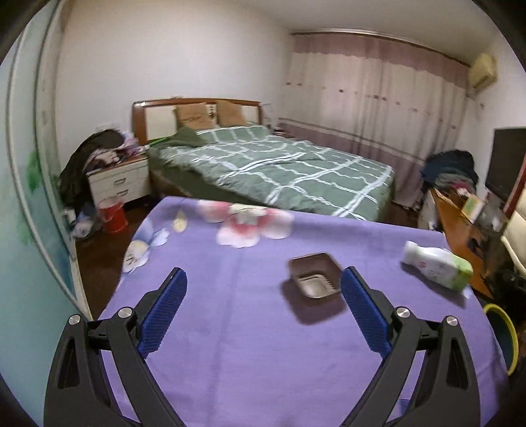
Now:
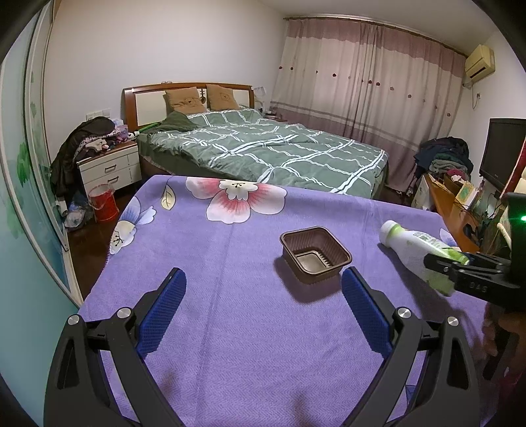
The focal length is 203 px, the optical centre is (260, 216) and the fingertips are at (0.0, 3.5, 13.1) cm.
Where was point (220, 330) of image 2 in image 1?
[230, 347]
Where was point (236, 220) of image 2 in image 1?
[245, 245]
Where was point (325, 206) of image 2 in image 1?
[330, 230]
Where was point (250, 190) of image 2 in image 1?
[259, 215]
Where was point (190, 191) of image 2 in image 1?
[202, 215]
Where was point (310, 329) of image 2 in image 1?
[312, 348]
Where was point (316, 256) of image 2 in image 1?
[321, 280]
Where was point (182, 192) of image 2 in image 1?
[194, 215]
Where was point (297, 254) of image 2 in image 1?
[302, 277]
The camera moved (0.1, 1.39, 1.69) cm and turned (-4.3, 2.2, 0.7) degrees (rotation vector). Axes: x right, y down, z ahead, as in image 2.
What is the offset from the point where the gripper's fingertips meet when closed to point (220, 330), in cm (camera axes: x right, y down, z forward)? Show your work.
In image 1: (230, 347)
Lens distortion: too large to triangulate
Estimated depth ≈ 15.4 cm
Right of the camera ≈ -3.5 cm
Down from the camera ≈ 10.0 cm
From the fingertips = (right, down, depth) - fingertips = (-3.5, 10.0, 15.4) - (0.0, 3.5, 13.1) = (-3.5, 6.5, 2.3) cm
Between the fingers? no
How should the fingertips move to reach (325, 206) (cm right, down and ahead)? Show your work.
In image 1: (330, 230)
Lens distortion: small
With the camera's turn undone = (330, 230) rotated by (4.3, -2.2, -0.7) degrees = (321, 214)
Disparity in y = 214 - 206 = 8 px, too small to triangulate
Estimated depth ≈ 31.9 cm
Right of the camera ≈ 10.6 cm
Down from the camera ≈ -1.6 cm
From the fingertips = (right, down, depth) - fingertips = (10.6, -1.6, 31.9) - (0.0, 3.5, 13.1) = (10.6, -5.1, 18.8) cm
Between the fingers? no
